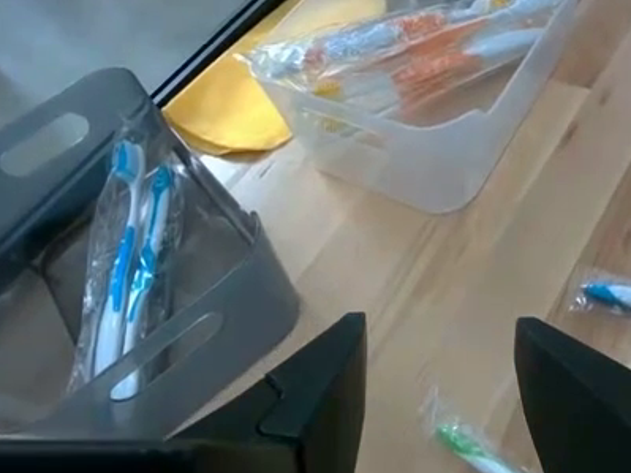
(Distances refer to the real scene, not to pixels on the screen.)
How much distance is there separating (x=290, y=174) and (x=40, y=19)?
8.959ft

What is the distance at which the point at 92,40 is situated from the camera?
237.9 cm

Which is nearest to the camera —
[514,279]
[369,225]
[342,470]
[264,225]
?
[342,470]

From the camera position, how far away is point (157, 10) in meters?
2.370

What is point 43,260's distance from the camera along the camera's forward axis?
37.8 cm

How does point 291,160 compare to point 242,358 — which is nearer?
point 242,358

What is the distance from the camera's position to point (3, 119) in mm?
2200

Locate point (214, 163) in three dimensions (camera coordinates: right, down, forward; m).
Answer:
(-0.070, -0.052, 0.385)

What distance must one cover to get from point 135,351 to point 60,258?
178 mm

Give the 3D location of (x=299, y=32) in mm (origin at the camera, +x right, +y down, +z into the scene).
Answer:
(-11, -167, 433)

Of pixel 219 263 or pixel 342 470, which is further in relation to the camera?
pixel 219 263

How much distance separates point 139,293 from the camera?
1.022 ft

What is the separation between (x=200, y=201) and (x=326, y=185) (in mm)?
89

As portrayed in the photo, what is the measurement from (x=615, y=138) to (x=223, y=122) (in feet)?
0.891

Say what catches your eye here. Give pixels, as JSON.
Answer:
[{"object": "clear bin", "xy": [423, 78]}]

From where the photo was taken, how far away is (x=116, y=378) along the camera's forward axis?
0.752 feet

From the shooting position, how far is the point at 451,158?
0.258 metres

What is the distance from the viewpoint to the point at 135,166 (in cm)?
35.7
